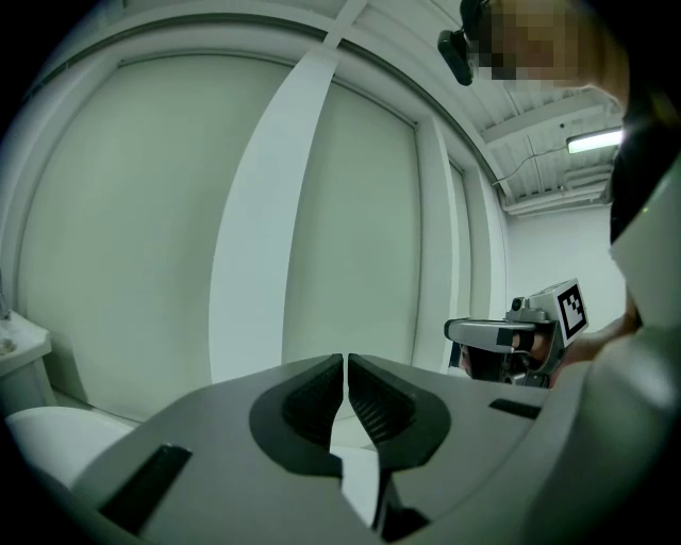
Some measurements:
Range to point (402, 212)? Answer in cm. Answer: About 95 cm
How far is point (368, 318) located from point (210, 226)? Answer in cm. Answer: About 81 cm
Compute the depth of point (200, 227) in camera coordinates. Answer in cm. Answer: About 48 cm
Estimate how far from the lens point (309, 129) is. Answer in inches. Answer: About 20 in
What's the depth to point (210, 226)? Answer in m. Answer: About 0.50 m
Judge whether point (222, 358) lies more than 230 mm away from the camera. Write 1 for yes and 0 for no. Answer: 1
